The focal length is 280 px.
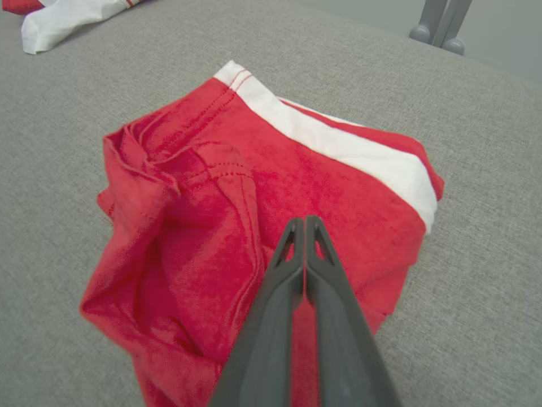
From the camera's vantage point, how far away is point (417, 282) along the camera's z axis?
14.6 cm

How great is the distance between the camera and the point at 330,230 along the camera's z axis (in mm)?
128

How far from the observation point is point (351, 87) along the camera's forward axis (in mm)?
230

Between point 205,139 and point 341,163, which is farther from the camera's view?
point 205,139

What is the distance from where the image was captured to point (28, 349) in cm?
16.3

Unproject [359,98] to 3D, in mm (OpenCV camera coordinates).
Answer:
(73, -85, 221)

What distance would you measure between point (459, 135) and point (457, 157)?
2.2 centimetres

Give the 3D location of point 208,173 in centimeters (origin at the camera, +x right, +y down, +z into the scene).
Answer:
(-2.8, -1.4, 13.1)

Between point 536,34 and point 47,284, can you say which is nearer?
point 47,284

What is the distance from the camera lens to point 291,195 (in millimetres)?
138

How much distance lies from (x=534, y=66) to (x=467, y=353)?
56.6 cm

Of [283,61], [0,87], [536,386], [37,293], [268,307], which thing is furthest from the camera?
[0,87]

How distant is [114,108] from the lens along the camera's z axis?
0.242 m

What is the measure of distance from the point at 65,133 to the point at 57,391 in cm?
18.4

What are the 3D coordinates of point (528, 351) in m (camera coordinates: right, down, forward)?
(0.129, 0.074, 0.125)

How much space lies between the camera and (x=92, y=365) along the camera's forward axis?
0.499 ft

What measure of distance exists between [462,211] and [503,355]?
0.080 metres

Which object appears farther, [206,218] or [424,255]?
[424,255]

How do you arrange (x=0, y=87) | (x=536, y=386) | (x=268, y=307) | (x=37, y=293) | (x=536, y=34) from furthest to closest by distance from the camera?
(x=536, y=34)
(x=0, y=87)
(x=37, y=293)
(x=536, y=386)
(x=268, y=307)

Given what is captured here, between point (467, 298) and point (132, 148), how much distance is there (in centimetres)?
18.5

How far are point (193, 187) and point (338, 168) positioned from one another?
0.069 meters

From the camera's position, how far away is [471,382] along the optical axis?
12.2 cm

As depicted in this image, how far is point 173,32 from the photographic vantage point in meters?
0.297
